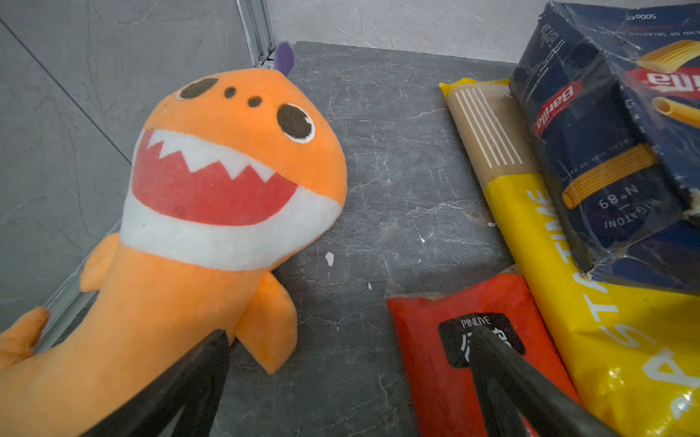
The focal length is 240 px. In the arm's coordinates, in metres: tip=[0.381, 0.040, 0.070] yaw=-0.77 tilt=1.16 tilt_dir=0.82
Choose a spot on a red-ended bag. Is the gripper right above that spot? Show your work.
Red-ended bag: pixel (434, 323)
Spot straight below the gripper: (350, 373)
Gap right in the image ≈ 0.045 m
Gap up in the image ≈ 0.017 m
Image right, in the arm's axes = (cos(yaw), sin(yaw)) = (cos(-0.77), sin(-0.77)) = (0.718, -0.696)
Image up, in the arm's axes = (-sin(yaw), cos(yaw)) = (0.696, 0.718)
Move = gap right × image right + gap up × image up = 0.045 × (0.718, -0.696) + 0.017 × (0.696, 0.718) = (0.044, -0.019) m
New position = tip + move = (0.381, 0.040) + (0.044, -0.019) = (0.425, 0.021) m
Length of the move = √(0.044² + (-0.019)²) = 0.048 m
Lined up (within 0.02 m)? 0.048 ≥ 0.02, so no
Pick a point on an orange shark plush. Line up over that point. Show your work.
Orange shark plush: pixel (239, 182)
Spot straight below the gripper: (350, 373)
Gap right in the image ≈ -0.048 m
Gap up in the image ≈ 0.058 m
Image right, in the arm's axes = (cos(yaw), sin(yaw)) = (cos(-0.77), sin(-0.77)) = (0.718, -0.696)
Image up, in the arm's axes = (-sin(yaw), cos(yaw)) = (0.696, 0.718)
Move = gap right × image right + gap up × image up = -0.048 × (0.718, -0.696) + 0.058 × (0.696, 0.718) = (0.006, 0.075) m
New position = tip + move = (0.381, 0.040) + (0.006, 0.075) = (0.387, 0.115) m
Length of the move = √(0.006² + 0.075²) = 0.075 m
Lined up before the move (within 0.02 m)? 0.075 ≥ 0.02, so no
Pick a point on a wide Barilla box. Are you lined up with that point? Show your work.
Wide Barilla box: pixel (606, 79)
Spot straight below the gripper: (350, 373)
Gap right in the image ≈ 0.142 m
Gap up in the image ≈ 0.114 m
Image right, in the arm's axes = (cos(yaw), sin(yaw)) = (cos(-0.77), sin(-0.77)) = (0.718, -0.696)
Image up, in the arm's axes = (-sin(yaw), cos(yaw)) = (0.696, 0.718)
Move = gap right × image right + gap up × image up = 0.142 × (0.718, -0.696) + 0.114 × (0.696, 0.718) = (0.181, -0.017) m
New position = tip + move = (0.381, 0.040) + (0.181, -0.017) = (0.562, 0.023) m
Length of the move = √(0.181² + (-0.017)²) = 0.182 m
Lined up (within 0.02 m)? 0.182 ≥ 0.02, so no
